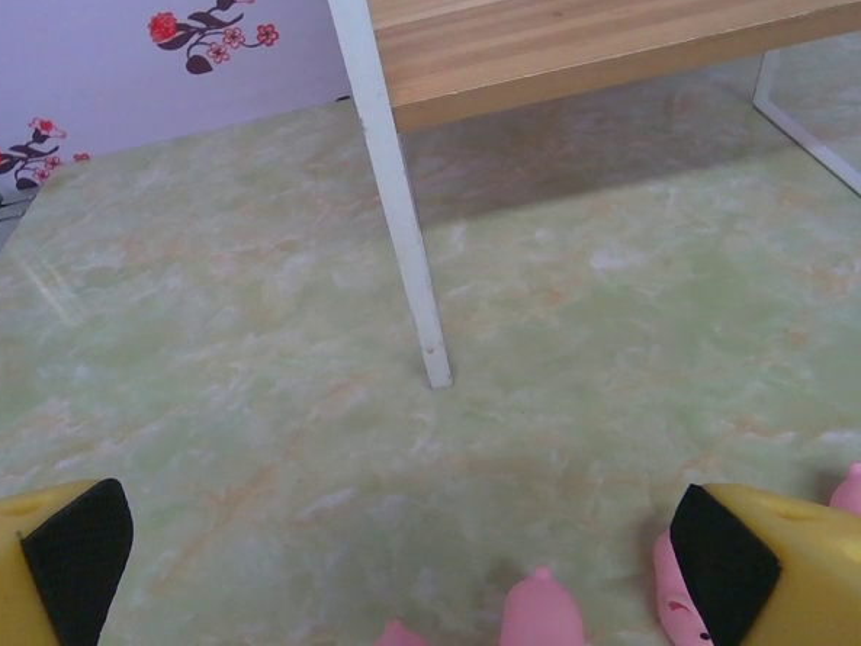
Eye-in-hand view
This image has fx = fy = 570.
To grab the toy near [539, 613], do I steer left or right?
Right

How far should I advance the hand so its fingertips are level with the white leg near [382, 131]?
14.0 cm

how far ahead of the gripper tips is the toy near [539, 613] along its axis
5.4 cm

Using the camera on the wrist, should the hand be nudged up or down to point right at the toy near [539, 613]?
Down

Please check if the fingers are aligned to the white leg near [382, 131] within 5 cm.
Yes

